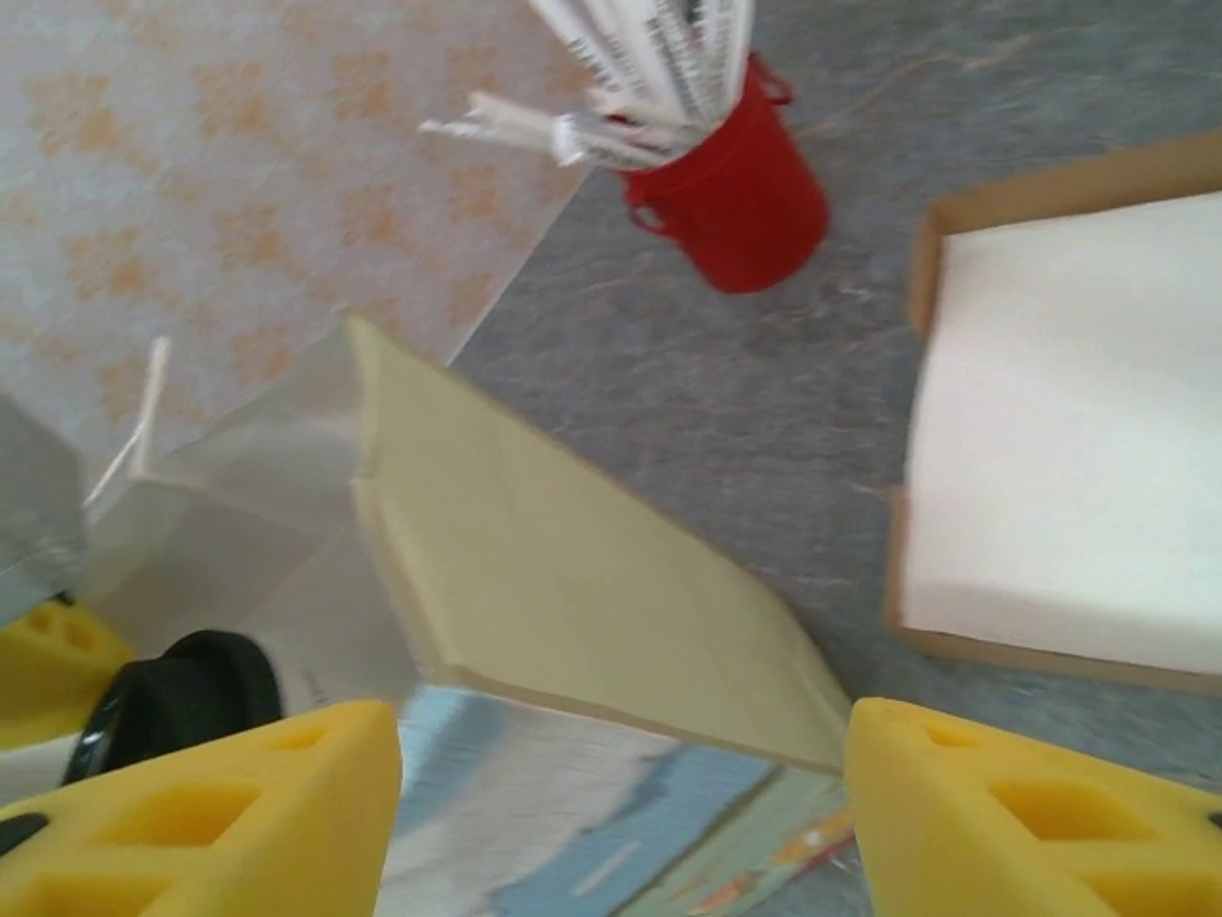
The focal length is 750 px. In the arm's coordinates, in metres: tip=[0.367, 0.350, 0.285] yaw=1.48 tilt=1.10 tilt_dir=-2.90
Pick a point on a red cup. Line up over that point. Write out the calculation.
Red cup: at (739, 201)
Where the gripper would land: (998, 849)
Offset right in the picture: about -0.042 m
Offset up in the picture: about 0.311 m
Picture right, in the arm's axes = (cos(yaw), sin(yaw)) = (cos(1.48), sin(1.48)) = (0.091, 0.996)
Picture up, in the arm's axes = (-sin(yaw), cos(yaw)) = (-0.996, 0.091)
Move = offset right * picture right + offset up * picture up = -0.042 * (0.091, 0.996) + 0.311 * (-0.996, 0.091) = (-0.314, -0.014) m
Goal = tip + move = (0.367, 0.350) + (-0.314, -0.014) = (0.053, 0.336) m
Distance to move = sqrt((-0.314)^2 + (-0.014)^2) = 0.314 m
Already lined up (within 0.02 m)? 0.314 >= 0.02, so no
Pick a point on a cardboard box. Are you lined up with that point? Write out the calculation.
Cardboard box: at (1180, 167)
Where the gripper would land: (998, 849)
Offset right in the picture: about 0.139 m
Offset up in the picture: about 0.244 m
Picture right, in the arm's axes = (cos(yaw), sin(yaw)) = (cos(1.48), sin(1.48)) = (0.091, 0.996)
Picture up, in the arm's axes = (-sin(yaw), cos(yaw)) = (-0.996, 0.091)
Move = offset right * picture right + offset up * picture up = 0.139 * (0.091, 0.996) + 0.244 * (-0.996, 0.091) = (-0.230, 0.161) m
Goal = tip + move = (0.367, 0.350) + (-0.230, 0.161) = (0.137, 0.511) m
Distance to move = sqrt((-0.230)^2 + 0.161^2) = 0.281 m
Lined up (within 0.02 m)? 0.281 >= 0.02, so no
